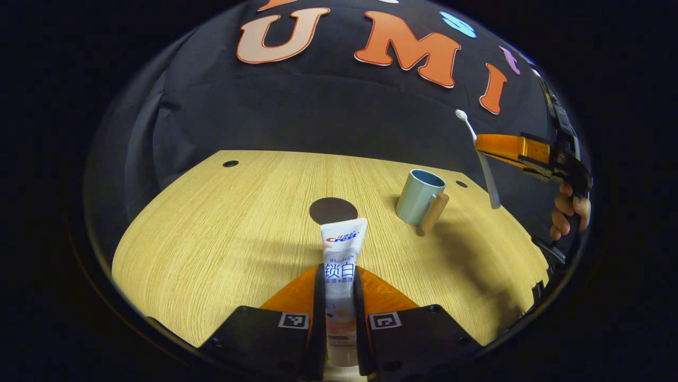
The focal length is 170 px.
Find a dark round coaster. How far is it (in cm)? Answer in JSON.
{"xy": [332, 210], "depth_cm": 36.2}
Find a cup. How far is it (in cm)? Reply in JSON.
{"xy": [422, 197], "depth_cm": 30.1}
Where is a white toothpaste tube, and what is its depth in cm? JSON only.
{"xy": [345, 232], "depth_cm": 13.9}
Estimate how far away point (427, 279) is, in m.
0.222
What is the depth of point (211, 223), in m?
0.269
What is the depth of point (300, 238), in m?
0.281
